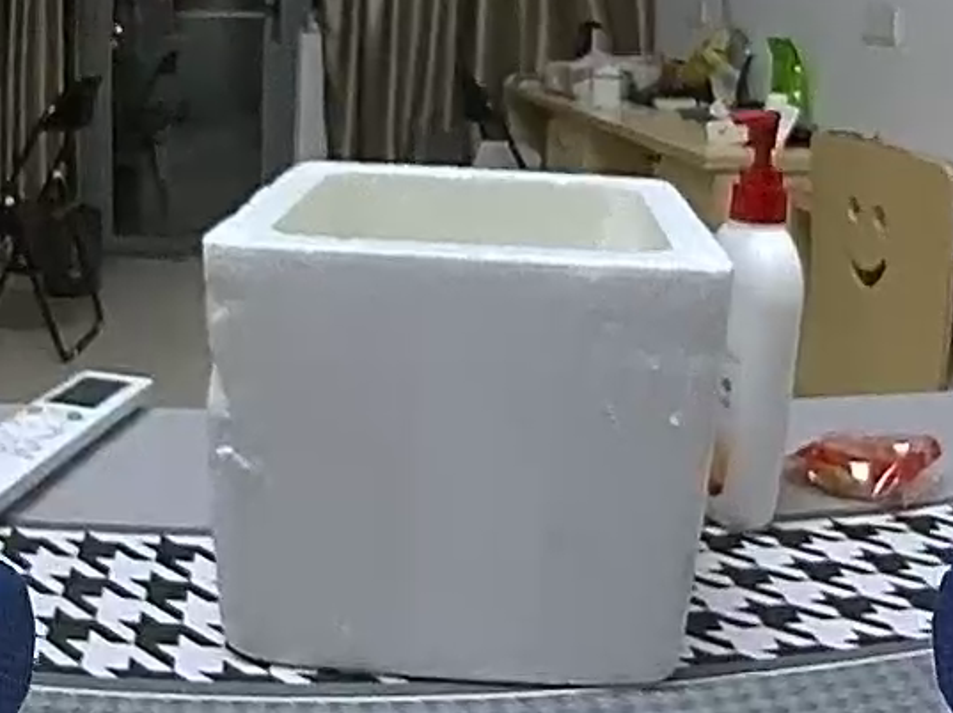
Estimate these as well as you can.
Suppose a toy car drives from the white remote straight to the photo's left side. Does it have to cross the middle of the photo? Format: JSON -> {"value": "no"}
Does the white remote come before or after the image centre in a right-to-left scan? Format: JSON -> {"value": "after"}
